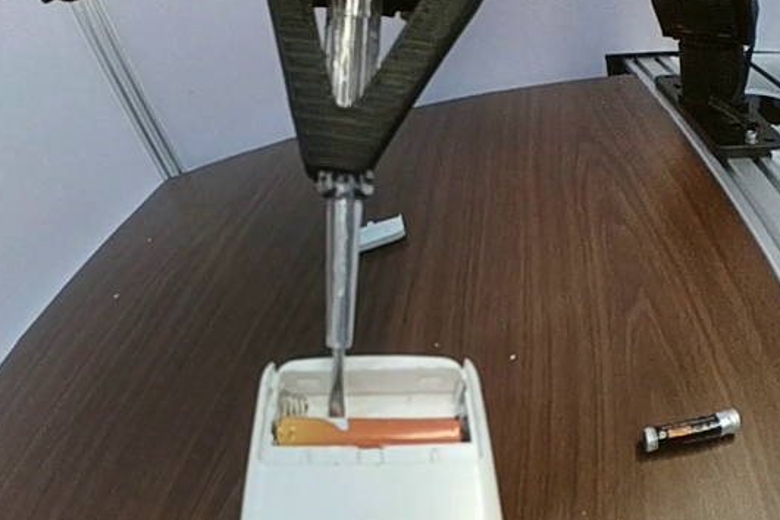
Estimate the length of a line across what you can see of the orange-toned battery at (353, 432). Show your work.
Actual size ≈ 4.2 cm
Edges: (276, 432), (461, 433)
Size in pixels = √((461 - 276)² + (433 - 432)²) = 185 px
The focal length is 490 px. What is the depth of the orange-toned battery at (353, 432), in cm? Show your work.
Distance from the camera = focal length × actual size / size in pixels = 490 × 4.2 / 185 = 11.1 cm
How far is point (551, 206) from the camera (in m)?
0.32
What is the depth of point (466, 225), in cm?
33.4
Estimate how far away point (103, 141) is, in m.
0.64
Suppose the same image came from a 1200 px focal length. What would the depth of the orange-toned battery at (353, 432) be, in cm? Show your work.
Distance from the camera = focal length × actual size / size in pixels = 1200 × 4.2 / 185 = 27.2 cm
